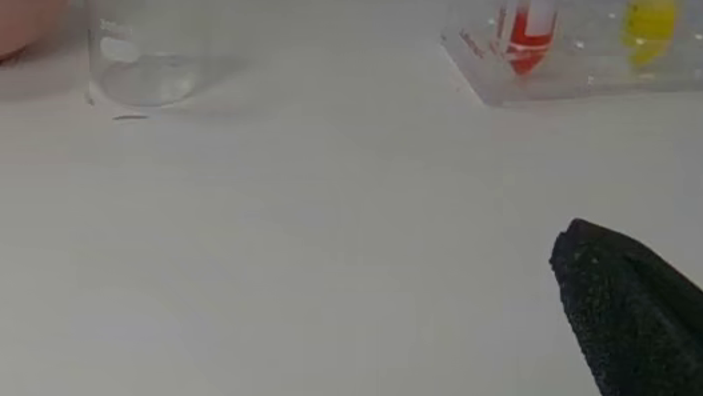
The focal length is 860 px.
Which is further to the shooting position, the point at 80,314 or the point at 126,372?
the point at 80,314

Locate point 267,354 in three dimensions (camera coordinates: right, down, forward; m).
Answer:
(-0.036, 0.067, 0.367)

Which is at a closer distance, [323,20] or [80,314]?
[80,314]

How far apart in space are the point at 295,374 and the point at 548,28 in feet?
0.92

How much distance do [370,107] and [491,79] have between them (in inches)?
2.90

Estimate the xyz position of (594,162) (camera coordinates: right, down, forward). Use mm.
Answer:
(125, -18, 504)

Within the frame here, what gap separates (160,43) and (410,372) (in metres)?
0.25

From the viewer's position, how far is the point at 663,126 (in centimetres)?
53.8

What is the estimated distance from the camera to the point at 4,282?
38.3cm

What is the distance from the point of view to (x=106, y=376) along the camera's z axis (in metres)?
0.34

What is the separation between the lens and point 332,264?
0.42 m

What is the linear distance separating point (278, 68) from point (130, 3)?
113 mm

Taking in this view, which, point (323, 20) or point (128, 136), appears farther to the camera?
point (323, 20)

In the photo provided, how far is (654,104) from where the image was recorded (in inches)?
21.79

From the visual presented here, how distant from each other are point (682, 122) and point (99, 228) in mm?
334

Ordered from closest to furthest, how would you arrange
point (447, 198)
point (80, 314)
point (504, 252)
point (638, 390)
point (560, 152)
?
1. point (638, 390)
2. point (80, 314)
3. point (504, 252)
4. point (447, 198)
5. point (560, 152)

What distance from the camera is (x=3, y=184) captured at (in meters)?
0.44

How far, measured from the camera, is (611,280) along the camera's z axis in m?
0.12

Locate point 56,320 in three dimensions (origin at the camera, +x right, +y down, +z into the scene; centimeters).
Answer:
(-13.1, 5.4, 36.7)

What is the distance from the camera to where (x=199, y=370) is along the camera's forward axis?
0.35 meters

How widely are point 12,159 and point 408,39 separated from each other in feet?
0.90

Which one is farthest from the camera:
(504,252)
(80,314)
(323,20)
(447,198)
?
(323,20)

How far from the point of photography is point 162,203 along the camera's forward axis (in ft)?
1.45
